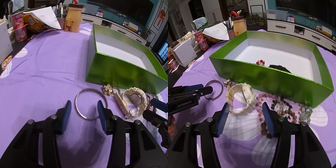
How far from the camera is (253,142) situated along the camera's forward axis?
117 mm

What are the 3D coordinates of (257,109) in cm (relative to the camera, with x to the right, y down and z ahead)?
(1.1, 5.2, 15.6)

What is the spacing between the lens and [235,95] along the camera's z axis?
18.1 cm

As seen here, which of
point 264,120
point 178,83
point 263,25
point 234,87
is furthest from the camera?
point 263,25

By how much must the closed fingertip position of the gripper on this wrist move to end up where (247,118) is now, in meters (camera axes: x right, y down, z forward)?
(-0.001, 0.032, 0.018)

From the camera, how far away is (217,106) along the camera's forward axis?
0.547 feet

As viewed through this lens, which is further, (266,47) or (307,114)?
(266,47)

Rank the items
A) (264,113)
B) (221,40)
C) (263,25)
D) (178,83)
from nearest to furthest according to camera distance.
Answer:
(264,113) < (178,83) < (221,40) < (263,25)

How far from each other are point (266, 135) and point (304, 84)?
0.368 feet

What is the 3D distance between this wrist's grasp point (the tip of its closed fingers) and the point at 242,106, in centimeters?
3.9

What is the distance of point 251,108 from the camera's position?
0.142m

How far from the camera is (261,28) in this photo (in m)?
1.493

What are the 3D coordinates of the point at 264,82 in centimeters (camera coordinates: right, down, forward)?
(2.5, -0.4, 15.2)

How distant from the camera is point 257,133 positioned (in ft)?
0.416

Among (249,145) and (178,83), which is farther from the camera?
(178,83)

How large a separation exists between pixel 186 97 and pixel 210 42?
45.4 cm

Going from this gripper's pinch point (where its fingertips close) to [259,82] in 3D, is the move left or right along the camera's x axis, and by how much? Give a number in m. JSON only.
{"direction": "right", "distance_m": 0.024}

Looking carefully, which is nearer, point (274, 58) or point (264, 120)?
point (264, 120)

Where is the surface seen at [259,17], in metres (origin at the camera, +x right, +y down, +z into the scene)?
(0.220, -1.564, 1.369)

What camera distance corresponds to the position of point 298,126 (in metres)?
0.069

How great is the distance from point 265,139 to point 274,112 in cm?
7.0

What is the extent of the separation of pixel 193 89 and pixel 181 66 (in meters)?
0.324

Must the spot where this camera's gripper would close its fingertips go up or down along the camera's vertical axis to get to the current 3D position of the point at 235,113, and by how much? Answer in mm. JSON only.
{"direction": "down", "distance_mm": 20}

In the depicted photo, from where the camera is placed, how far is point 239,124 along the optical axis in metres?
0.141

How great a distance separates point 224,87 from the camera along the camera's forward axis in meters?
0.198

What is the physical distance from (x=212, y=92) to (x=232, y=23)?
0.429 m

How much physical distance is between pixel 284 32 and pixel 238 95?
182.9cm
